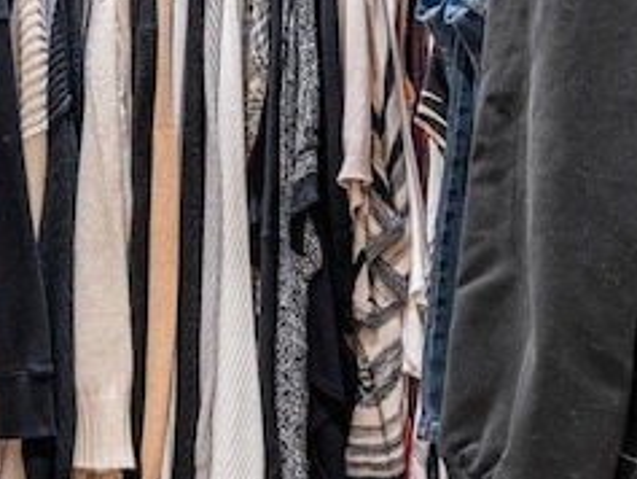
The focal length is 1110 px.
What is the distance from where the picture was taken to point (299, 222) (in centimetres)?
145

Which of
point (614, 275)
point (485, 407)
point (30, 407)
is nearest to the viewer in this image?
point (614, 275)

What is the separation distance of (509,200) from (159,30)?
902mm

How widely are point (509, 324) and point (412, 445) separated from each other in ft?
2.64

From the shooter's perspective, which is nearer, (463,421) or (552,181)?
(552,181)

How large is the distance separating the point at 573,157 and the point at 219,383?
3.03 feet

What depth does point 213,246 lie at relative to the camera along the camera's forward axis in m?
1.45

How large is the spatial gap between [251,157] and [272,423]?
0.35 meters

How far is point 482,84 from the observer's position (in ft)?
2.32

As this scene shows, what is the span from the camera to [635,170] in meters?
0.57

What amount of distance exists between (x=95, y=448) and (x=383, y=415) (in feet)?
1.22

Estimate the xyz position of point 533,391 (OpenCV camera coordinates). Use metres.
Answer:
(0.11, 0.08, 0.59)

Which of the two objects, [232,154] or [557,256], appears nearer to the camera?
[557,256]

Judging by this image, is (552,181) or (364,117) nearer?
(552,181)

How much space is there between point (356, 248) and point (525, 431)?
0.89 metres

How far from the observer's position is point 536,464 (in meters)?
0.59

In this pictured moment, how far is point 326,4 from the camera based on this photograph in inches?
58.5

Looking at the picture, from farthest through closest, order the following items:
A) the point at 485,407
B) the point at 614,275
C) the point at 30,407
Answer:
1. the point at 30,407
2. the point at 485,407
3. the point at 614,275

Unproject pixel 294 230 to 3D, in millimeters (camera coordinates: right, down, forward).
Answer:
(-31, -13, 1444)

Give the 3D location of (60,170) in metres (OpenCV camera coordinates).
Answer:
(-0.34, -0.09, 1.45)

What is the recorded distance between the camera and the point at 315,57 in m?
1.48

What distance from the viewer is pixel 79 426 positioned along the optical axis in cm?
142

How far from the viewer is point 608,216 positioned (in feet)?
1.87
